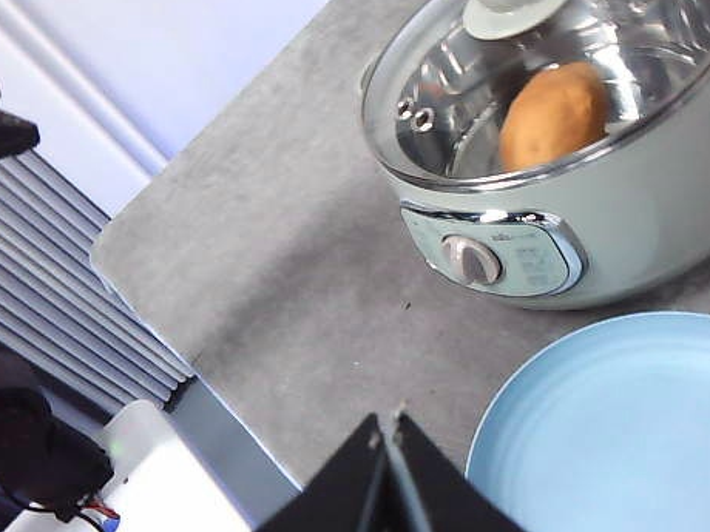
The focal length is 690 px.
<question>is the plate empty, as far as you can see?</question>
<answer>yes, looks empty</answer>
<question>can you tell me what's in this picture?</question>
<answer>a pale green electric pot with a potato-like item inside sits on a grey surface next to a light blue plate, with the dark gripper tips at the bottom edge.</answer>
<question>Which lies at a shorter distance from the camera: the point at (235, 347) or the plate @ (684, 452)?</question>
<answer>the plate @ (684, 452)</answer>
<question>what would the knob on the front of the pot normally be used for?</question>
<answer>turning it on and setting the heat</answer>
